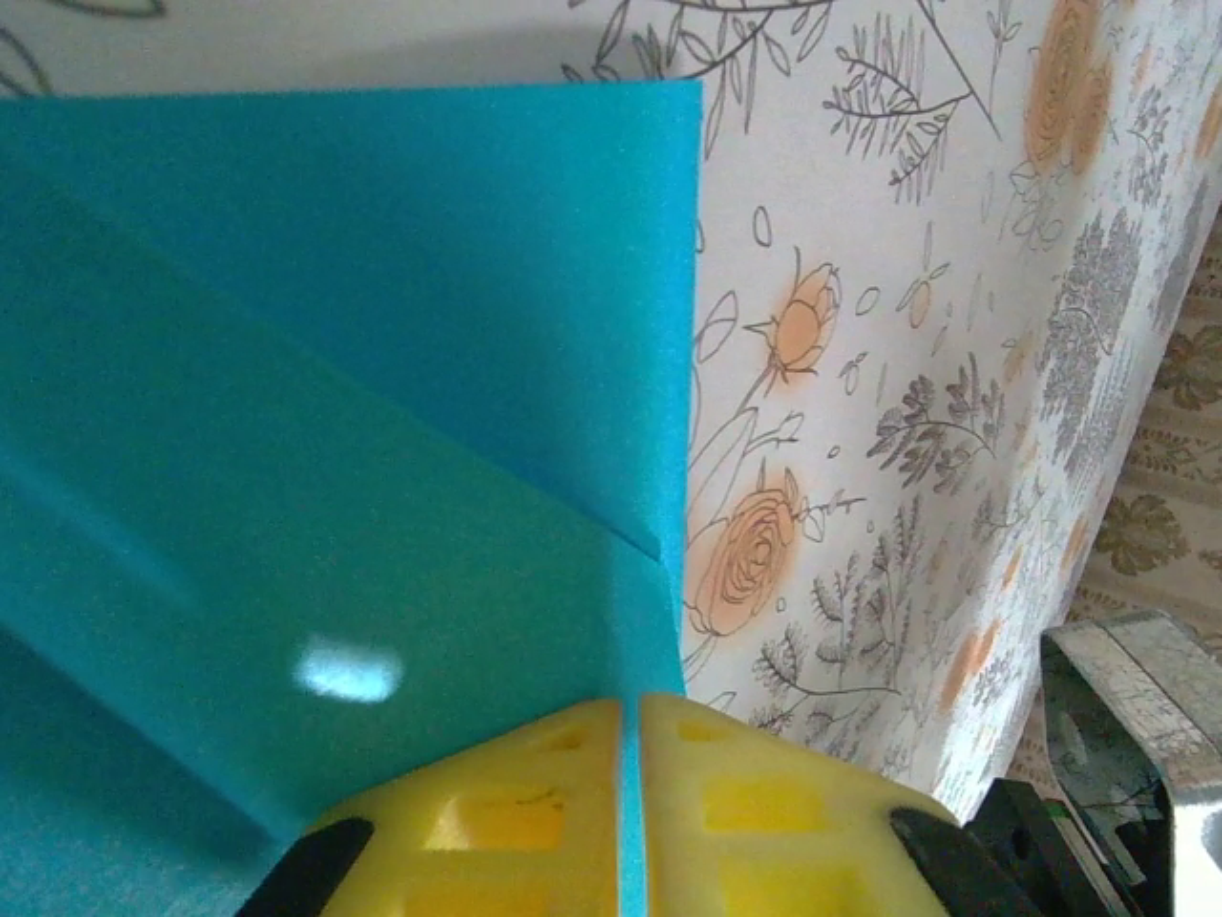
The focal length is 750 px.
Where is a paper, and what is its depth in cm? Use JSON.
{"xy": [344, 384], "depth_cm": 5.9}
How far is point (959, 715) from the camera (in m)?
0.332
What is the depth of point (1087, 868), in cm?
16.1
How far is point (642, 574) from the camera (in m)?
0.095
